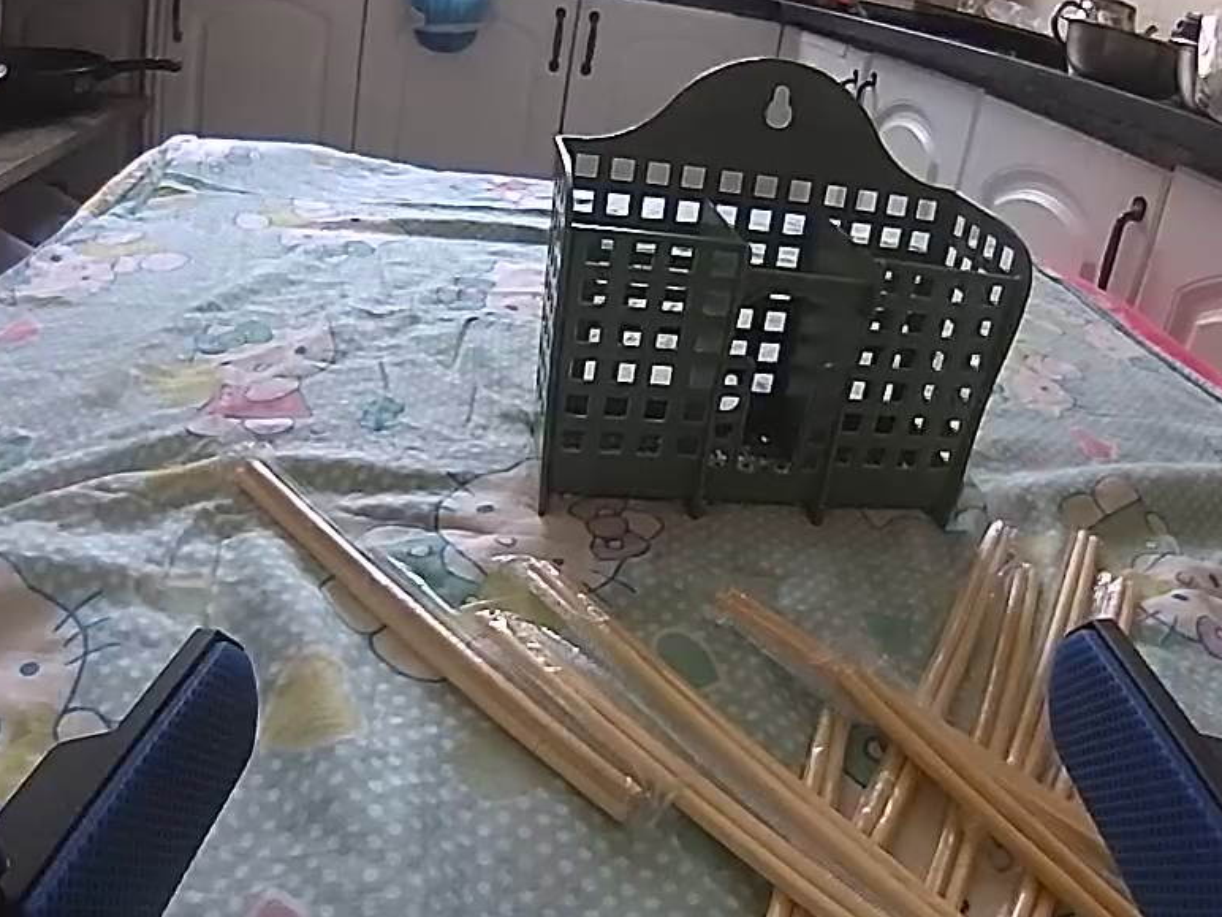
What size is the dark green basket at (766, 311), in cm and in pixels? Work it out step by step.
Actual span ≈ 17.3 cm
Edge pixels: (779, 501), (796, 64)
Apparent span = √((796 − 779)² + (501 − 64)²) = 437 px
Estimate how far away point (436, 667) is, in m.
0.258
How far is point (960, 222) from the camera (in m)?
0.397
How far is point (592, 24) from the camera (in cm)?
180.8
